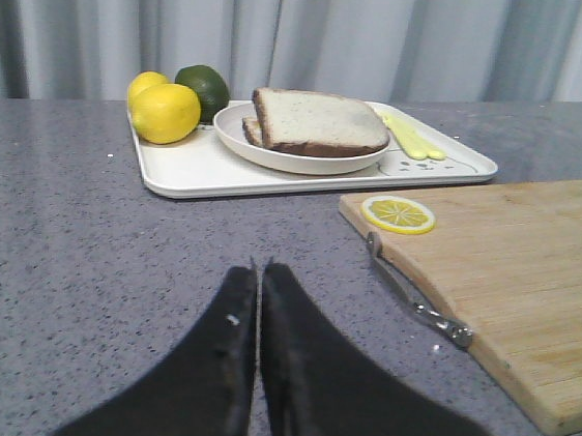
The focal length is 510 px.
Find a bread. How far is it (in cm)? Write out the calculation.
Location: (301, 122)
Endpoints: (258, 119), (387, 130)
Size in pixels = sqrt((387 - 258)^2 + (130 - 119)^2) = 129 px
Actual size ≈ 13.8 cm
Distance from the camera = focal length * actual size / size in pixels = 510 * 13.8 / 129 = 54.6 cm
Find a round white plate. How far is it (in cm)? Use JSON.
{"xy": [228, 120], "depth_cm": 58.9}
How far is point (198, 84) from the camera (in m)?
0.604
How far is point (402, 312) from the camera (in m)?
0.326
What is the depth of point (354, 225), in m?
0.421
